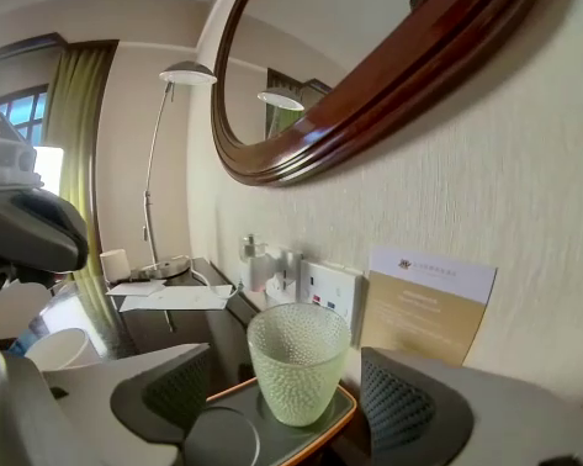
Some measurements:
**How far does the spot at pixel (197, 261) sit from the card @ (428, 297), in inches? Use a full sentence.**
The real-world distance between the card @ (428, 297) and the spot at pixel (197, 261) is approximately 29 inches.

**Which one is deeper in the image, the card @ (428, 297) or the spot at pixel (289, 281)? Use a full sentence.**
Between the spot at pixel (289, 281) and the card @ (428, 297), the one lying at greater depth is the spot at pixel (289, 281).

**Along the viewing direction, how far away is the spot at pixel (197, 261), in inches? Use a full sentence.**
The image puts the spot at pixel (197, 261) at a depth of 27 inches.

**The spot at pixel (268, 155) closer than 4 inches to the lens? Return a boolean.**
False

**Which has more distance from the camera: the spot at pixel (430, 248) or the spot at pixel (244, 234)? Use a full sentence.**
In this photo, of the spot at pixel (244, 234) and the spot at pixel (430, 248), the more distant one is the spot at pixel (244, 234).

